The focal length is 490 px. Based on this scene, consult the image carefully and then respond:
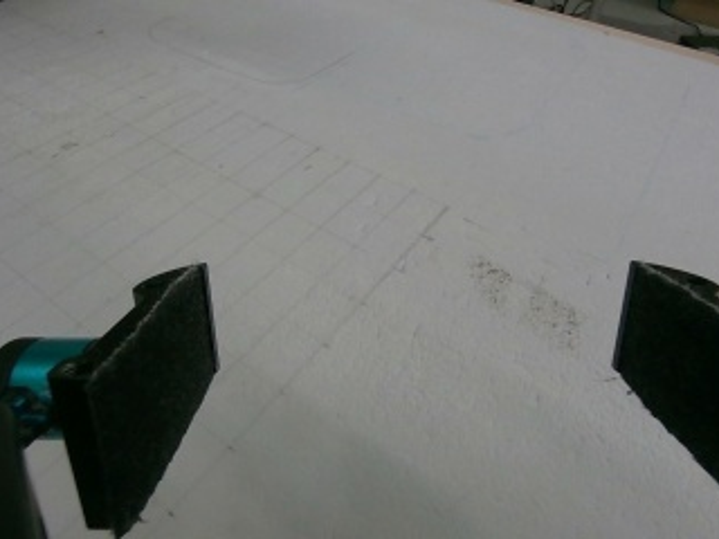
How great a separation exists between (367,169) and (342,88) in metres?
0.083

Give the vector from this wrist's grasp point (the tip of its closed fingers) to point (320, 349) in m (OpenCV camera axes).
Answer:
(-0.024, 0.023, 0.066)

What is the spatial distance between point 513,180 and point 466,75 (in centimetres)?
11.2

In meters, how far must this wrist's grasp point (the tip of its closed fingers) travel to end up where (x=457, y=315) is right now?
0.083

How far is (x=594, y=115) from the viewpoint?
0.962 ft

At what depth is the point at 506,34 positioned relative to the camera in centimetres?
36.7

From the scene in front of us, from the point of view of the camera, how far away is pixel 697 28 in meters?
1.973

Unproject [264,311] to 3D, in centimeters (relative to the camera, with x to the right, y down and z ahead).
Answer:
(-3.7, 1.6, 18.9)

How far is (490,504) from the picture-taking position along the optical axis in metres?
0.144

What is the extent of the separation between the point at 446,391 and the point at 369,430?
0.098 feet

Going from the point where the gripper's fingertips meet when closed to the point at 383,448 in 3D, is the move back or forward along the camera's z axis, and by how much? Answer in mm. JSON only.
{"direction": "forward", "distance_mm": 42}

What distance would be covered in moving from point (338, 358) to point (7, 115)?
24.4 cm

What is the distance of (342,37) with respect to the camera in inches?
14.00

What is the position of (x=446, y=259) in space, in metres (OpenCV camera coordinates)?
(0.037, -0.004, 0.210)

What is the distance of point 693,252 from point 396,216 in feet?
0.440

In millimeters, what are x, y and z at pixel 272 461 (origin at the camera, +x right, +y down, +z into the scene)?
(-27, 59, 150)

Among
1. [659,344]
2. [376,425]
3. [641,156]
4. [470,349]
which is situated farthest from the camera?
[641,156]

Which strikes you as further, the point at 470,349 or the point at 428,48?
the point at 428,48

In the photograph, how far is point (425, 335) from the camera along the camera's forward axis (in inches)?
7.21

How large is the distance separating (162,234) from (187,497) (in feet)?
0.377

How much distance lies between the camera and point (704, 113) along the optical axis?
0.981 feet

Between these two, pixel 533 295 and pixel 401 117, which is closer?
pixel 533 295

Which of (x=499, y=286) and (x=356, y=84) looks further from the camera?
(x=356, y=84)

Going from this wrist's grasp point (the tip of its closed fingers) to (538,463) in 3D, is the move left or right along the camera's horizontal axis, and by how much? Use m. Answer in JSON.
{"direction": "right", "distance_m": 0.046}

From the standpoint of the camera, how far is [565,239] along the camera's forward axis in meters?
0.220

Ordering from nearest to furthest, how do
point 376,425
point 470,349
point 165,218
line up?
point 376,425 < point 470,349 < point 165,218

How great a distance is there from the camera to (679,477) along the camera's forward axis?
15.0 cm
